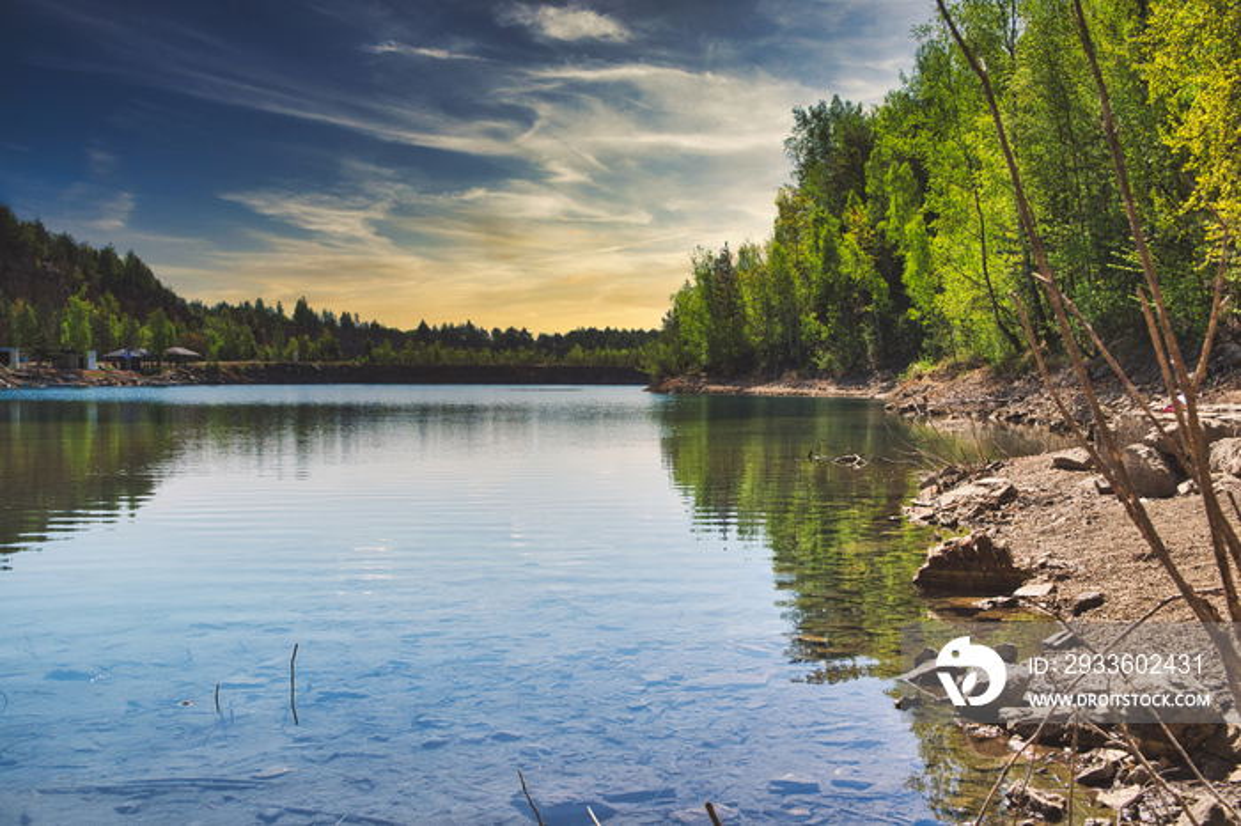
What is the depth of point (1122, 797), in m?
5.578
